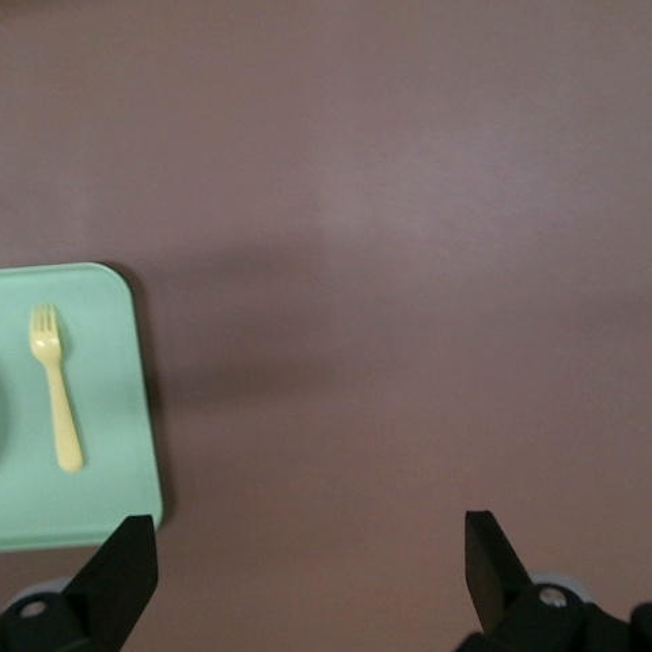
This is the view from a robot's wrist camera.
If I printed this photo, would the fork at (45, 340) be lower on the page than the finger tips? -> No.
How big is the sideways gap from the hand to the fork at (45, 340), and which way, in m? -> Approximately 0.257 meters left.
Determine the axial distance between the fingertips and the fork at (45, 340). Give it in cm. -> 31.3 centimeters ahead.
